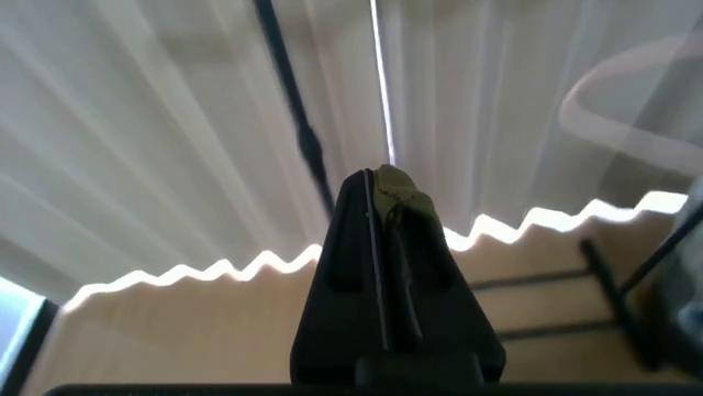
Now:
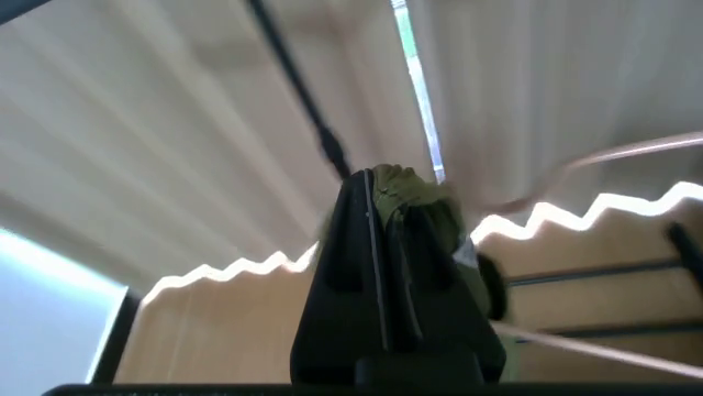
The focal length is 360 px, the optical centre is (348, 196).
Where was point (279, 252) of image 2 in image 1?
[224, 260]
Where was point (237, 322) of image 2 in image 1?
[175, 332]
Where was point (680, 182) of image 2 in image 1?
[594, 199]
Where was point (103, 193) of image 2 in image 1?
[30, 185]
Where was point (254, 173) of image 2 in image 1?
[210, 173]
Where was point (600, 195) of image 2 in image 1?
[532, 208]
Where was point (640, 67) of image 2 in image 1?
[568, 100]
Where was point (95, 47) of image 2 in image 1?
[46, 23]
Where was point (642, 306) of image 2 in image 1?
[562, 309]
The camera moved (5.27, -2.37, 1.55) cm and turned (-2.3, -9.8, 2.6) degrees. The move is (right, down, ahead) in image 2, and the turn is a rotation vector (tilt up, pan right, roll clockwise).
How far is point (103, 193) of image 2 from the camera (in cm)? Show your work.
In image 1: (30, 185)
Lens distortion: small
Corrected for the turn = (30, 185) rotated by (2.3, 9.8, -2.6) degrees = (125, 184)
Shift in x = 125 - 103 = 22 px
Pixels from centre = 125 - 348 = -223 px
Depth = (focal length * move right - pixels from centre * move ahead) / shift = (360 * 5.27 - (-223) * 1.55) / 22 = (1897.2 - (-345.65)) / 22 = 2242.85 / 22 = 101.9 cm
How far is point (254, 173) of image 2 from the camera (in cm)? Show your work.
In image 1: (210, 173)
Lens distortion: small
Corrected for the turn = (210, 173) rotated by (2.3, 9.8, -2.6) degrees = (275, 165)
Shift in x = 275 - 254 = 21 px
Pixels from centre = 275 - 348 = -73 px
Depth = (focal length * move right - pixels from centre * move ahead) / shift = (360 * 5.27 - (-73) * 1.55) / 21 = (1897.2 - (-113.15)) / 21 = 2010.35 / 21 = 95.7 cm
